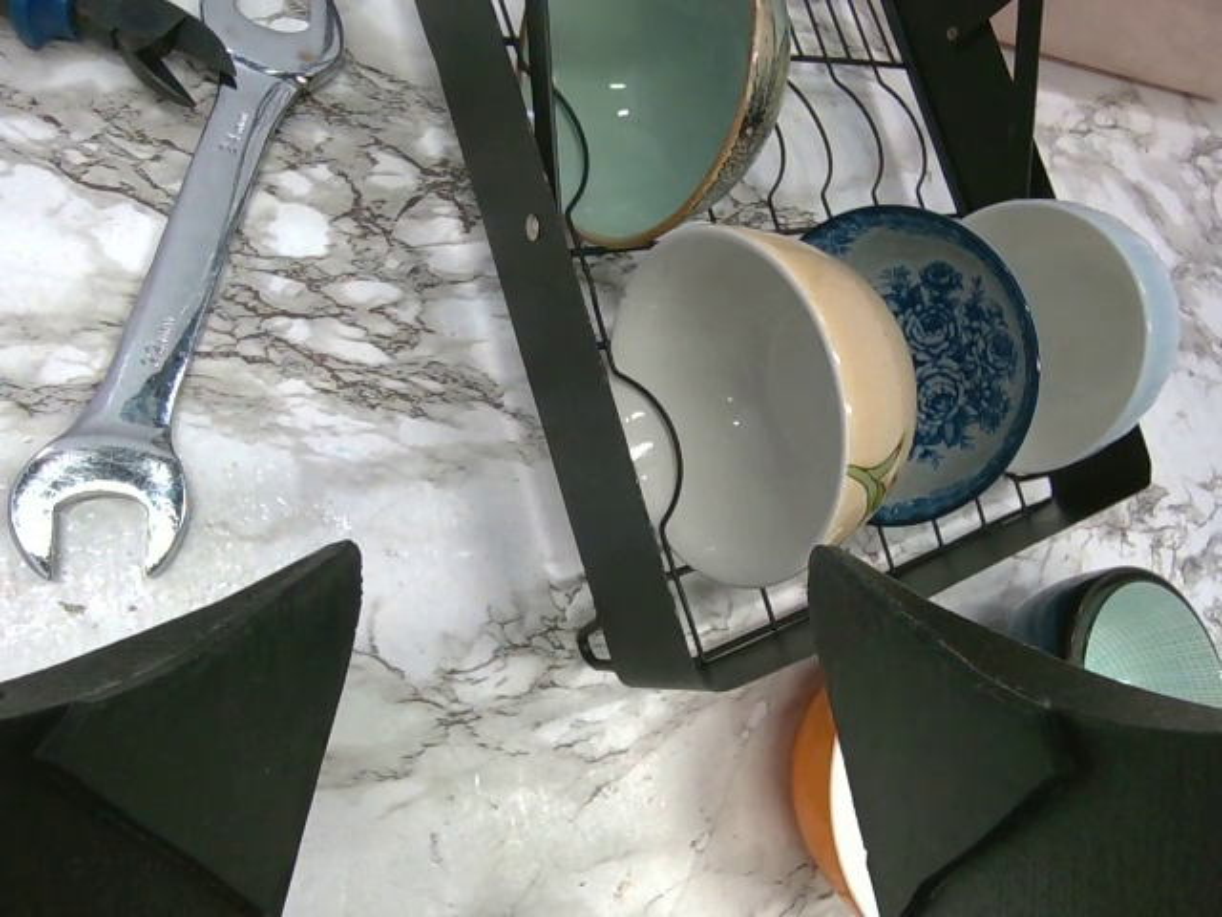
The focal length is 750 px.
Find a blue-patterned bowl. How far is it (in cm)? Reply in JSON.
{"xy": [946, 362], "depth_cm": 29.7}
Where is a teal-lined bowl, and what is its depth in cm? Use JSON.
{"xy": [650, 106], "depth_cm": 27.7}
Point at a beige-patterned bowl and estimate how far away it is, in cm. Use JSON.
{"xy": [762, 430], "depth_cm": 26.3}
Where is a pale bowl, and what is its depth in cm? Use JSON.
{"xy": [1079, 325], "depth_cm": 30.2}
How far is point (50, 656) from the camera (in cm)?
20.6
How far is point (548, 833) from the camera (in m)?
0.26
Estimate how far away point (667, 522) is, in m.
0.28
